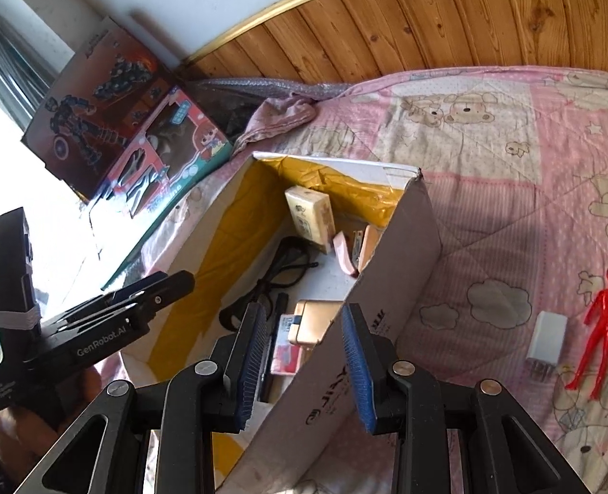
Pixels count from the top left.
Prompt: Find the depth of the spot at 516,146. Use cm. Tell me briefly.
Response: Roughly 28.8 centimetres.

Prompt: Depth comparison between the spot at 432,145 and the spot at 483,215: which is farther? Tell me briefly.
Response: Farther: the spot at 432,145

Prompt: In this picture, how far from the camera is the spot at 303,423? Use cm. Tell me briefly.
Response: That's 19.0 centimetres.

